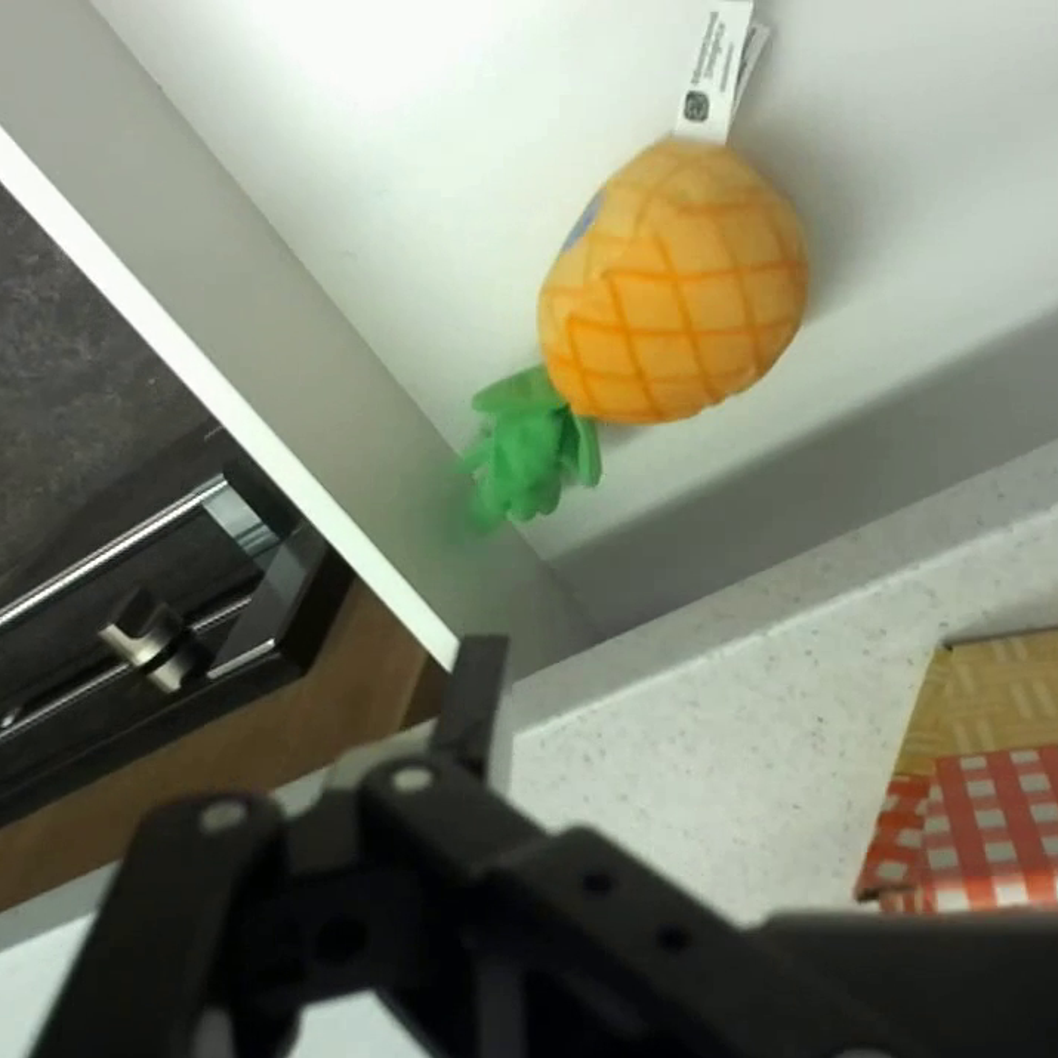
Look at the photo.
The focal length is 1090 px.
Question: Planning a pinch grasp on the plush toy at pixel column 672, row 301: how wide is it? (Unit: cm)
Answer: My estimate is 6.1cm.

